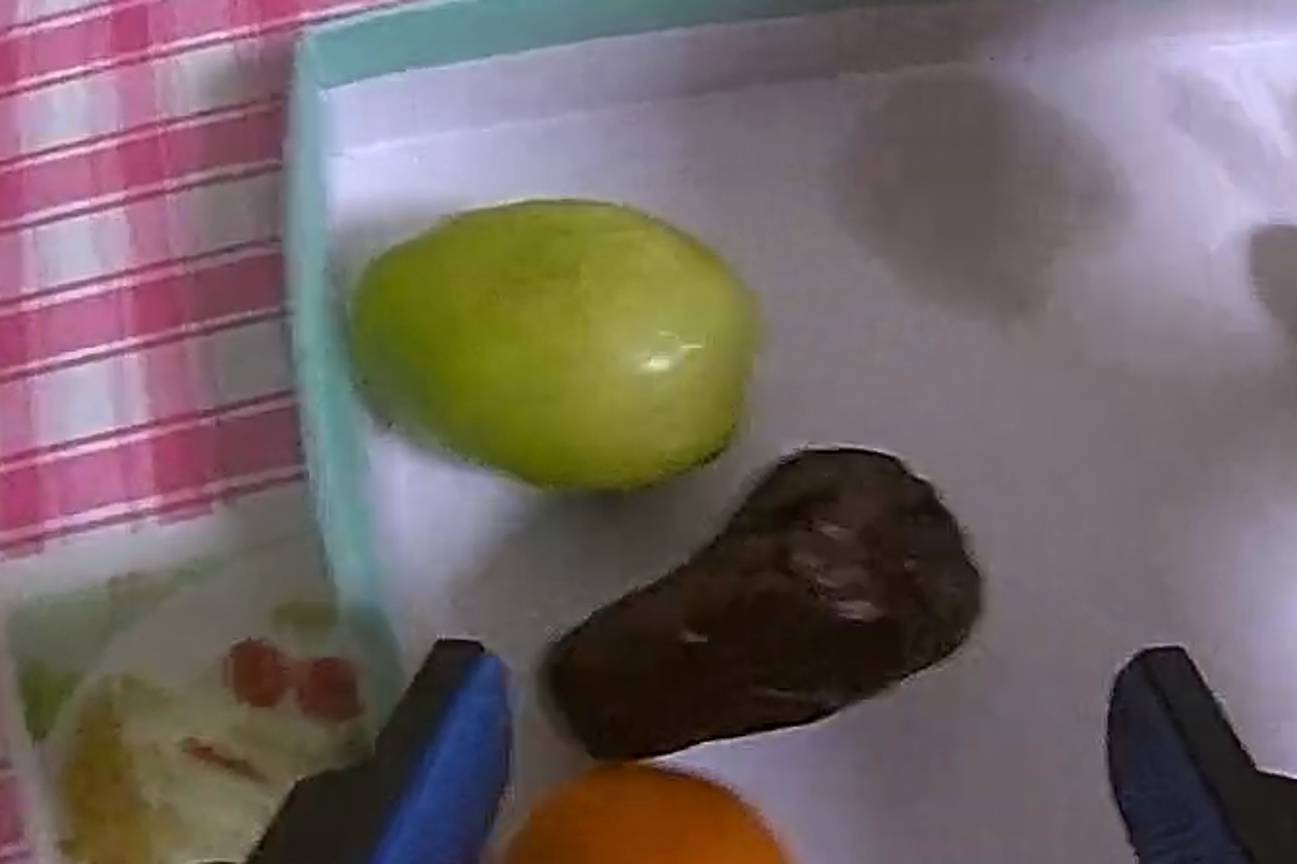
Q: Once the picture is rotated 180 degrees, which would have the larger top-origin y pixel value, the large dark date at pixel x=774, y=604 or the big green fruit at pixel x=557, y=343?
A: the big green fruit
Q: After a horizontal flip of the picture, which one should I tell a viewer is the rightmost, the large dark date at pixel x=774, y=604 or the big green fruit at pixel x=557, y=343?
A: the big green fruit
Q: To crop the large dark date at pixel x=774, y=604 out of this picture while leaving the big green fruit at pixel x=557, y=343 in, which edge, left or right, should the crop come from?
A: right
